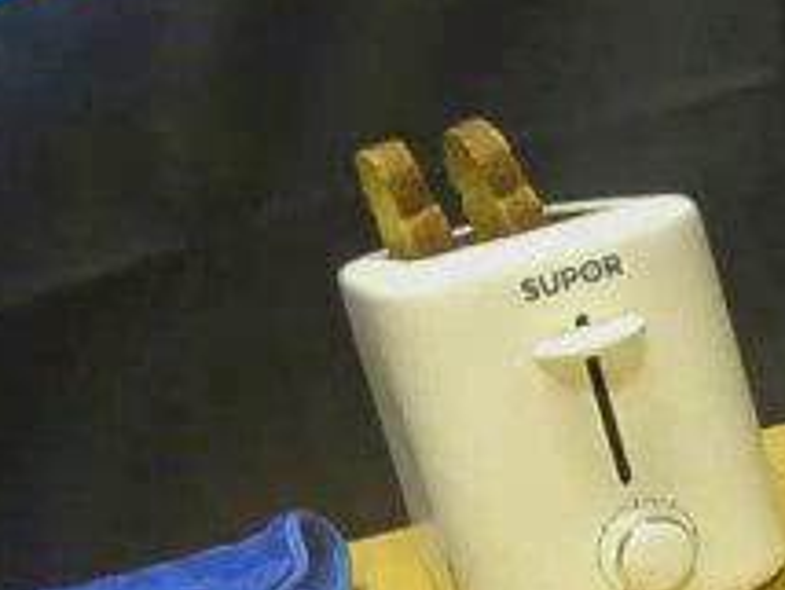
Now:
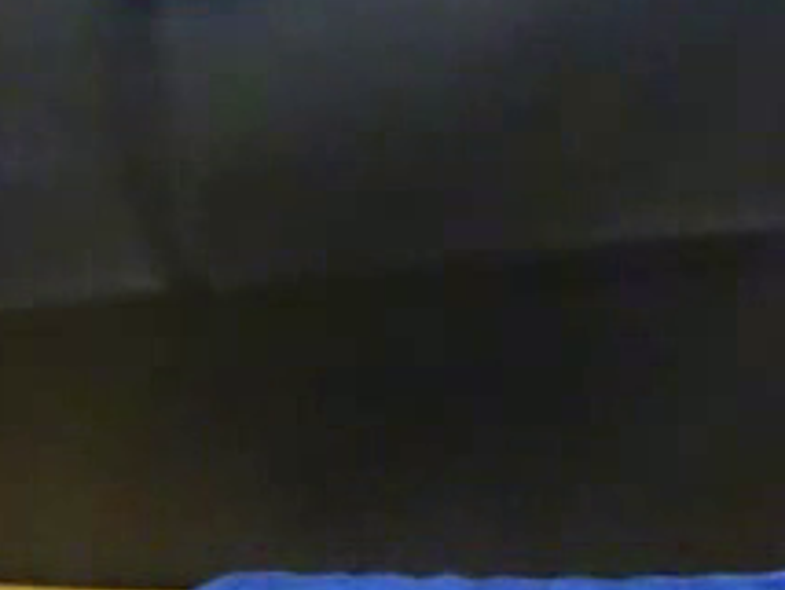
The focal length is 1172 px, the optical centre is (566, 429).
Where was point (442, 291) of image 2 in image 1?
out of view
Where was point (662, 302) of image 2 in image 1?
[66, 345]
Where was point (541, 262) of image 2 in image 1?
out of view
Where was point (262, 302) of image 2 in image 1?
out of view
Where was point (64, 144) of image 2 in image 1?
out of view
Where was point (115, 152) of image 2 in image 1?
out of view
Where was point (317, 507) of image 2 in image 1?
out of view
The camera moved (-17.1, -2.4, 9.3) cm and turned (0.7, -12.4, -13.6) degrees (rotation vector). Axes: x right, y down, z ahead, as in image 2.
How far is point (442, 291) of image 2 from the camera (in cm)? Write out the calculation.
Match in image 1: out of view, so can't triangulate
Depth by eye ≈ 57.7 cm
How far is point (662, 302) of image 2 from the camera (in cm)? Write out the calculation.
Match in image 1: (66, 345)
Lens distortion: too large to triangulate
Depth by eye ≈ 57.0 cm
